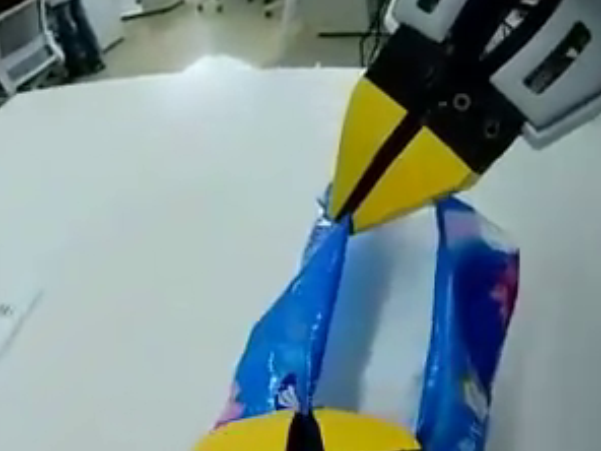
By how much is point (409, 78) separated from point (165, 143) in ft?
1.463

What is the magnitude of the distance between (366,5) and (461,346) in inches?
110.99

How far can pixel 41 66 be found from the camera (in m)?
2.212

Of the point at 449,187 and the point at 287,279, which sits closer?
the point at 449,187

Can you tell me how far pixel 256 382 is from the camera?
0.133 metres

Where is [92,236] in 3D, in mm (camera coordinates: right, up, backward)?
(-214, -12, -406)

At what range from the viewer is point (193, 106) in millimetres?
576

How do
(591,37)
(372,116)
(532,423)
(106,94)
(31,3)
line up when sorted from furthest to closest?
(31,3), (106,94), (532,423), (372,116), (591,37)

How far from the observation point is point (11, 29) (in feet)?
6.299

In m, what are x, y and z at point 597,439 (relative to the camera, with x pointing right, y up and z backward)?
(0.185, -0.135, -0.195)

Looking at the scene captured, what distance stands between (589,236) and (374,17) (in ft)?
8.880

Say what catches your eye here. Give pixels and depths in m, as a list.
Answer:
- blue soft pack (455, 326): 0.132 m
- white table (49, 285): 0.365 m

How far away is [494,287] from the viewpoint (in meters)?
0.136

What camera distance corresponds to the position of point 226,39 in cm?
298.7

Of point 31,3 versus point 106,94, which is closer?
point 106,94

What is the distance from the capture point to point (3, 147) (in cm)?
63.1

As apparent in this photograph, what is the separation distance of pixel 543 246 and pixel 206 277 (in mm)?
279

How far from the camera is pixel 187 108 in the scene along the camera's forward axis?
57.1 cm
